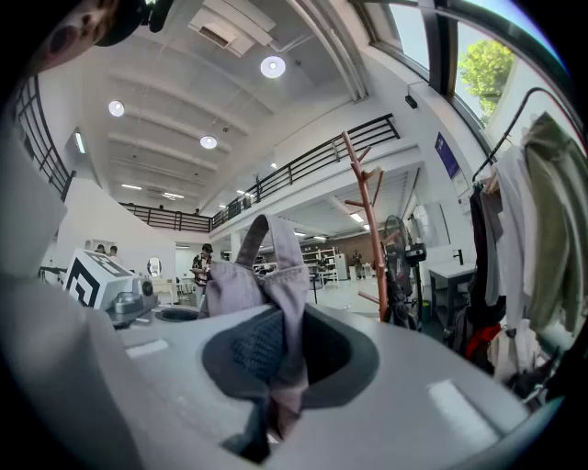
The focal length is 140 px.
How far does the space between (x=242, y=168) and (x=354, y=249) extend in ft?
18.28

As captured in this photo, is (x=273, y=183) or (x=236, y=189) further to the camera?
(x=236, y=189)

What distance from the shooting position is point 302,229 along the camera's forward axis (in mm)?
4702

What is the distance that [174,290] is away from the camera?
2967 millimetres

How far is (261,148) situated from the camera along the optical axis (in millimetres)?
4200

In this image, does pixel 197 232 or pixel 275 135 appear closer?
pixel 275 135

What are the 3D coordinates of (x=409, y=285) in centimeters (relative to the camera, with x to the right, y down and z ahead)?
(250.5, 112.3, 244.7)

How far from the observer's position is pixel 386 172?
6.384 feet

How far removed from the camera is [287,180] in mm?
3438

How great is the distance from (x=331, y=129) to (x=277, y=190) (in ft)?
6.87

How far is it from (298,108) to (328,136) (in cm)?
180.3

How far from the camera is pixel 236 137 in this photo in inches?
174.87

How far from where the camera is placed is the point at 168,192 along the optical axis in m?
5.26

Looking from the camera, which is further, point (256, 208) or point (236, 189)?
point (236, 189)

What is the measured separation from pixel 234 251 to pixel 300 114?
4.79 metres

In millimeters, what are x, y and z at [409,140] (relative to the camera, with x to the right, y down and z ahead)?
(1855, -1539, 1615)

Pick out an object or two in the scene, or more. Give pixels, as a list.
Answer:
- rack (371,230)

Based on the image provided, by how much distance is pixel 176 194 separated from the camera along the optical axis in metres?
5.56
